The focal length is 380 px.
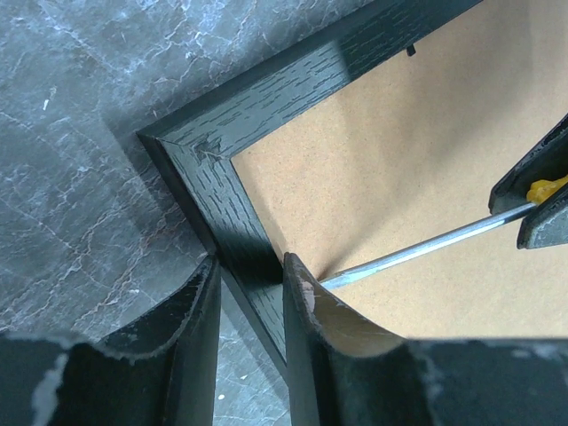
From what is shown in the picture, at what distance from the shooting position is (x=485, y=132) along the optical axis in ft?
0.694

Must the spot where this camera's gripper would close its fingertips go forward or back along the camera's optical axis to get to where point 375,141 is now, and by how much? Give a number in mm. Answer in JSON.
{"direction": "forward", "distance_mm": 21}

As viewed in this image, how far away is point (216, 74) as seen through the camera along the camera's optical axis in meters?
0.142

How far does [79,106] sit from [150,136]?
0.081 ft

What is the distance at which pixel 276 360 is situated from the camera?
0.165 m

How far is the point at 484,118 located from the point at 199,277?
174mm

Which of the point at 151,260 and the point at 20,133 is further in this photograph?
the point at 151,260

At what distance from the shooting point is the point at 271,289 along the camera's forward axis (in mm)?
147

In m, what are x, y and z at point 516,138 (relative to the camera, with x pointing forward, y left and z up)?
(0.230, -0.134, 0.043)

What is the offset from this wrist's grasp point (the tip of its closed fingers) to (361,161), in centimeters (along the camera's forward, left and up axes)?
(1.9, -4.6, 4.1)

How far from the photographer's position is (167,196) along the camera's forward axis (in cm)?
14.2

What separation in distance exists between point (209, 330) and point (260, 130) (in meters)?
0.068

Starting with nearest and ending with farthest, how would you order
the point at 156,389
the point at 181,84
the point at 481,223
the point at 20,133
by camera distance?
the point at 156,389, the point at 20,133, the point at 181,84, the point at 481,223

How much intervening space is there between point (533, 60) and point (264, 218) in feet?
0.604

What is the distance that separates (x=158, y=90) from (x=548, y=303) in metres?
0.319

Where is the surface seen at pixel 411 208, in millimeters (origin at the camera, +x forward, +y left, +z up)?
(192, -62, 2)

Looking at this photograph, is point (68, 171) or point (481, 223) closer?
point (68, 171)

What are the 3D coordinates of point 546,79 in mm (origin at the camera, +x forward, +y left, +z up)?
(232, -151, 77)

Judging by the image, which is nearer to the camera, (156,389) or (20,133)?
(156,389)

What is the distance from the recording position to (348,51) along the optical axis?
14.3 centimetres

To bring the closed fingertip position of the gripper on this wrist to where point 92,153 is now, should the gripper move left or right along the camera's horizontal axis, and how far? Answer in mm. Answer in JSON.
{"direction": "left", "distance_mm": 51}

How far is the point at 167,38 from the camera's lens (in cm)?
12.9

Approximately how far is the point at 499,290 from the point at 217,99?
0.745ft

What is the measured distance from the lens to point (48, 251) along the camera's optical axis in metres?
0.124

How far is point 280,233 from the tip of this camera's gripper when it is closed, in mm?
16

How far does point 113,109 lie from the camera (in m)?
0.125

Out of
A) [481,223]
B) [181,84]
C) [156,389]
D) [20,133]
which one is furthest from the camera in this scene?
[481,223]
